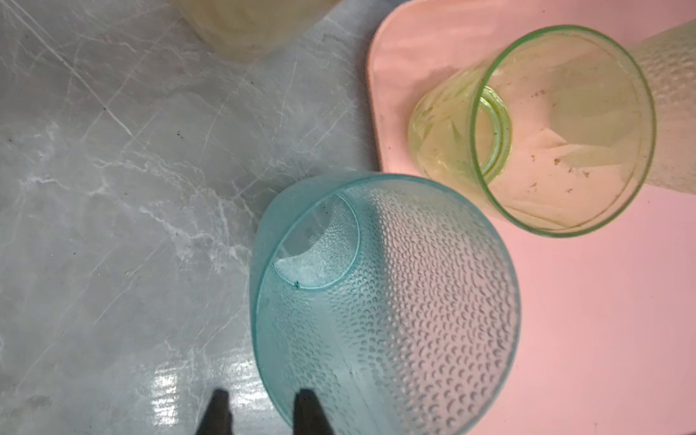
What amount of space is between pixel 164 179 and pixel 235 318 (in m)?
0.080

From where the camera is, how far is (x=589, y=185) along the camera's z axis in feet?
0.659

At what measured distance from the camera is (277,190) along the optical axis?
231 millimetres

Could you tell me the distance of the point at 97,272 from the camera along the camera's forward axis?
211 mm

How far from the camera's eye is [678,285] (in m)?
0.302

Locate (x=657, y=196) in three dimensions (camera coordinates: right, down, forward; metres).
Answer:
(0.174, -0.014, 0.290)

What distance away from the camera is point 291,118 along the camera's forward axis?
22.7 cm

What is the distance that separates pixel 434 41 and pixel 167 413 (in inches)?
9.27

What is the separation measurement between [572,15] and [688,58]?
94 mm

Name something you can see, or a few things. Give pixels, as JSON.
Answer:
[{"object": "teal glass", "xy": [381, 316]}]

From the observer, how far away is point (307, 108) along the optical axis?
0.229m

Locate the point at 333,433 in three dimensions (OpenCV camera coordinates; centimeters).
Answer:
(-0.4, 3.6, 8.5)

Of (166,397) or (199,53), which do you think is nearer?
(199,53)

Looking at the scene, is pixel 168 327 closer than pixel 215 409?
No

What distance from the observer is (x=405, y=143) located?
0.797 ft

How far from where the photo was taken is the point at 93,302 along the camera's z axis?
21.2 centimetres

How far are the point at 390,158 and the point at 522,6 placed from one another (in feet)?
0.351

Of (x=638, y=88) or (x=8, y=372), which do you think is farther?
(x=8, y=372)
